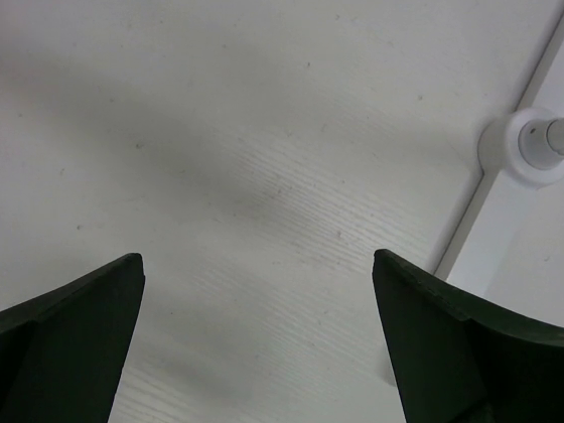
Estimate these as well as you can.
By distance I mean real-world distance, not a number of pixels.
What is the direct line distance between the spot at column 385, row 38 and the spot at column 456, row 164? 0.107 m
Pick the farther one: the spot at column 103, row 308 or the spot at column 110, row 199. The spot at column 110, row 199
what is distance between the spot at column 103, row 308 and the spot at column 517, row 324 0.103 m
I'm trying to tell which is farther from the camera, the spot at column 517, row 324 or the spot at column 456, row 164. The spot at column 456, row 164
Tell me how far into the scene the spot at column 379, row 348 sits, measured from the camera. 0.271 m
Give me the range from the camera to the spot at column 318, row 232. 0.271 m
Estimate, in the real 3D scene, the distance from the spot at column 110, row 199 to the spot at column 379, row 348. 0.202 m
How far into the scene is the spot at column 385, row 38, counting from the camera? 0.293 m
